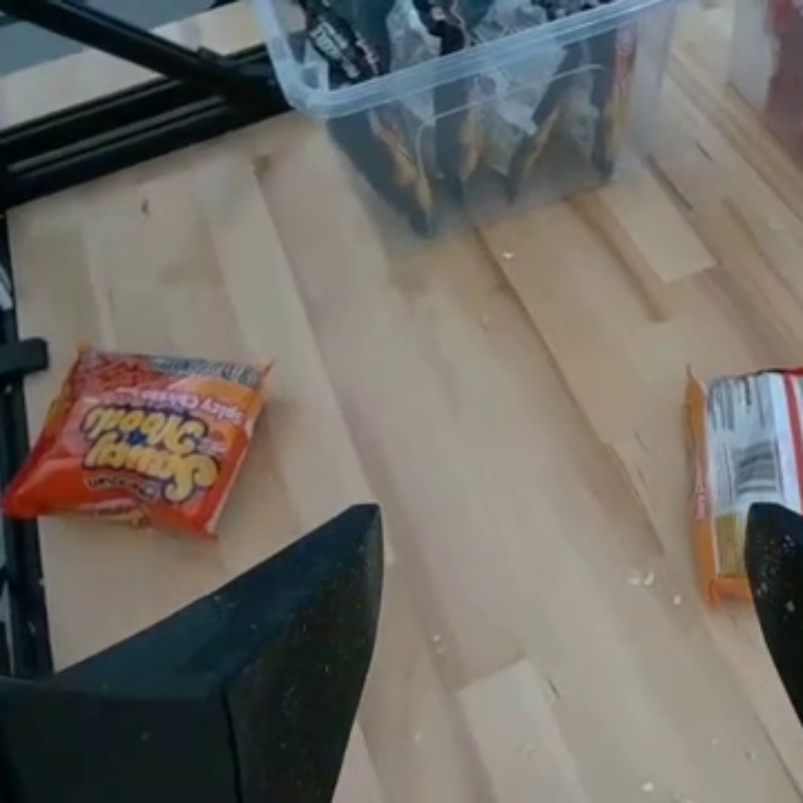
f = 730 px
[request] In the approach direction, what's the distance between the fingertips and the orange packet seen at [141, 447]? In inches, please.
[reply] 11 in.
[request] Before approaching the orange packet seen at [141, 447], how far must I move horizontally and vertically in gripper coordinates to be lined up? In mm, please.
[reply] 218 mm left; 111 mm down.
